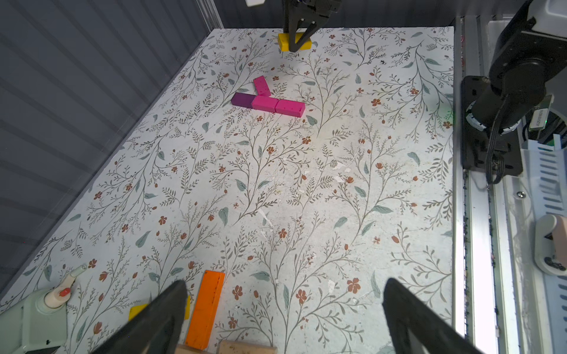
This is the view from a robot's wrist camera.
Query: Camera-to-spot at 130,40 range in centimetres? Just the number.
Result: 49.3
Query: Could you check which is nearer to the camera, the spot at 73,286 or the spot at 243,339?
Result: spot at 243,339
Query: How far back from the lens is the spot at 168,81 in centimetres? Just the number.
Result: 60.7
Query: For this image, determine the depth of the spot at 102,43. (Unit: centimetres) Just the number.
Result: 44.6
Query: Based on this photo, what's the distance between the spot at 169,119 and the spot at 130,40 in centimetres? Just the number.
Result: 20.0
